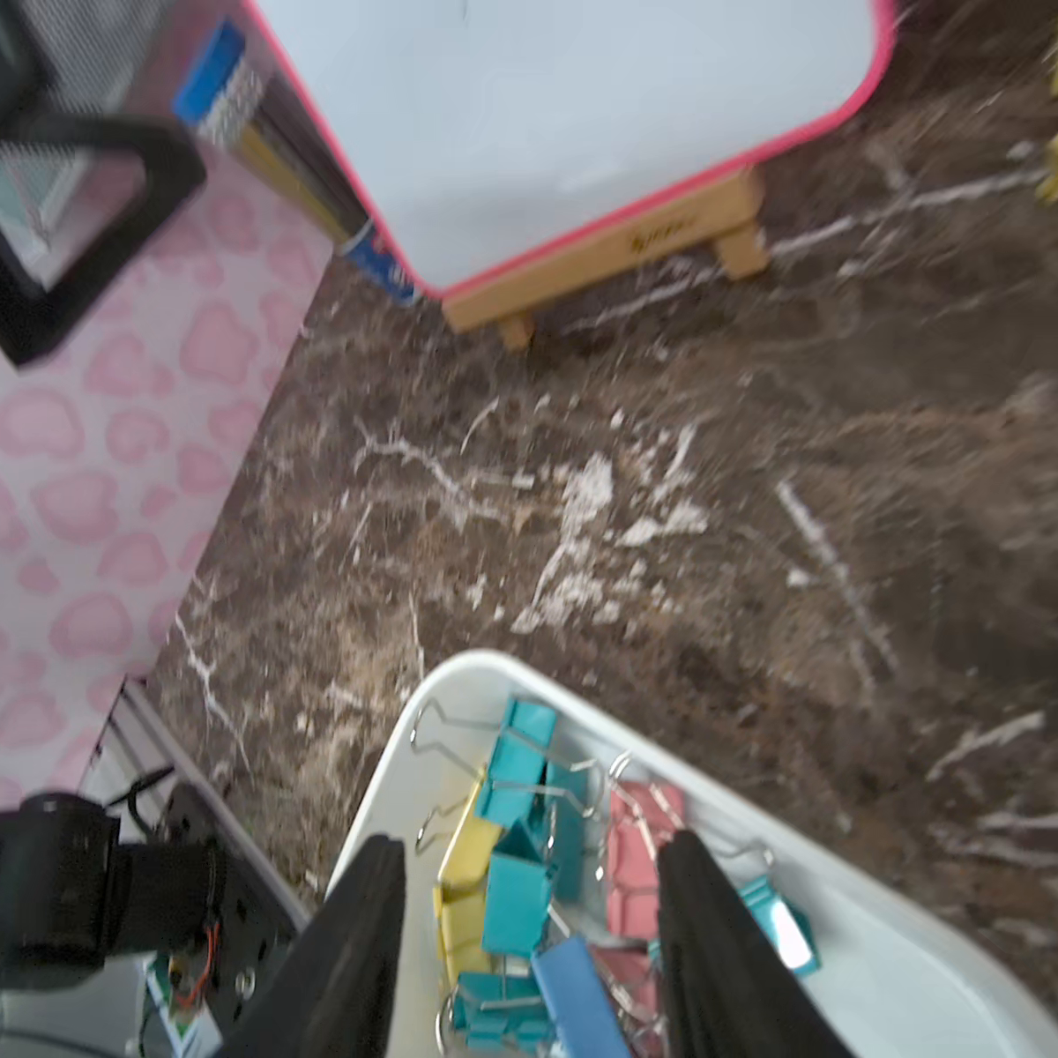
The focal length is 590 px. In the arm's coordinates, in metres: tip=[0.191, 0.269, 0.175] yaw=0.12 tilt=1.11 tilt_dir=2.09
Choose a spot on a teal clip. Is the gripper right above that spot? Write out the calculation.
Teal clip: pixel (529, 721)
Where the gripper would land: (813, 881)
Offset right in the image ≈ -0.105 m
Offset up in the image ≈ 0.061 m
Image right, in the arm's axes = (cos(yaw), sin(yaw)) = (cos(0.12), sin(0.12)) = (0.993, 0.120)
Image up, in the arm's axes = (-sin(yaw), cos(yaw)) = (-0.120, 0.993)
Move = offset right · image right + offset up · image up = -0.105 · (0.993, 0.120) + 0.061 · (-0.120, 0.993) = (-0.112, 0.048) m
Target = tip + move = (0.191, 0.269) + (-0.112, 0.048) = (0.079, 0.317) m
Length of the move = √((-0.112)² + 0.048²) = 0.122 m
Lined up (within 0.02 m)? 0.122 ≥ 0.02, so no
